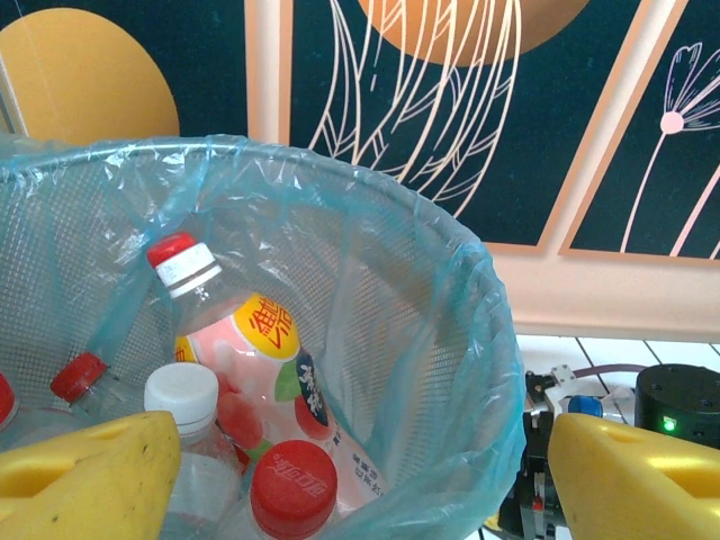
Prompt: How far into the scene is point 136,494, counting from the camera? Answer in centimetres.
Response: About 8cm.

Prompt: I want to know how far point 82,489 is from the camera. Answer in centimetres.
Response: About 6cm.

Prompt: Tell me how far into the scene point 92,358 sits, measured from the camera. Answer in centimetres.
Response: About 29cm.

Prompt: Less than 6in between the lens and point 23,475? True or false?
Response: True.

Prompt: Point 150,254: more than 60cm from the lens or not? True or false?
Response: False.

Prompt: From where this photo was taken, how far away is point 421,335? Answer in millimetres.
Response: About 241mm.

